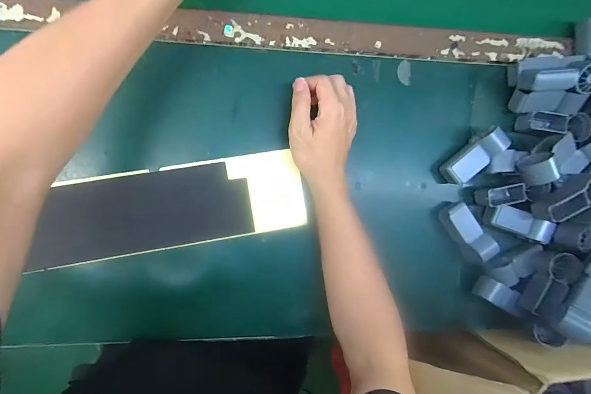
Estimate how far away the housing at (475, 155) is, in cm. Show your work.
Endpoints: (445, 181), (503, 131)
Physical span ≈ 10.6 cm
Apparent span = sqrt((503 - 445)^2 + (181 - 131)^2) = 77 px
Focal length ≈ 300 px
Distance = focal length * physical span / apparent span = 300 * 10.6 / 77 = 41.3 cm
